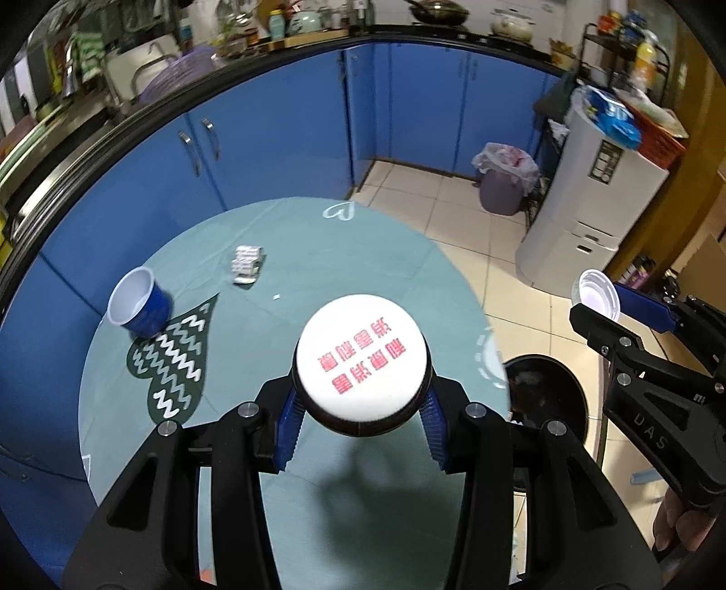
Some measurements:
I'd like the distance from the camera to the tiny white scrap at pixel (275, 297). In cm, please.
30

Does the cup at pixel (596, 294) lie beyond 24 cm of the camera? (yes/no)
No.

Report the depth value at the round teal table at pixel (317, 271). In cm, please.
32

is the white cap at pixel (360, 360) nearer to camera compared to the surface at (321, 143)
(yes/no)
Yes.

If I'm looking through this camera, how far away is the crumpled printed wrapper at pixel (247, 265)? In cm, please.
31

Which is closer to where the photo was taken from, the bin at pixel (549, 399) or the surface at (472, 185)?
bin at pixel (549, 399)

